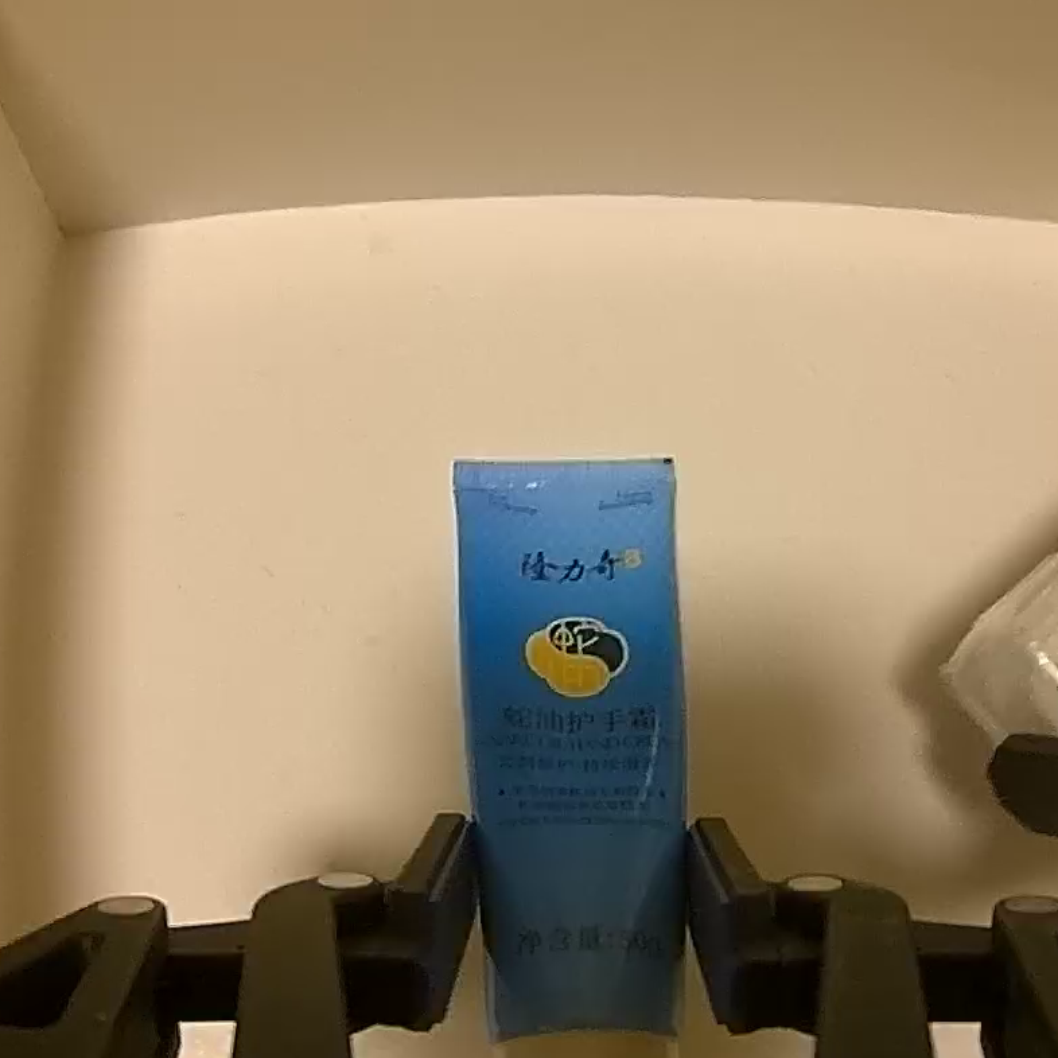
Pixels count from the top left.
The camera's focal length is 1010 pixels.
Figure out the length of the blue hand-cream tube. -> 78 mm
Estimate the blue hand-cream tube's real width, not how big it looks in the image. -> 29 mm
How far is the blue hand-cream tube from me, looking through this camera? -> 137 mm
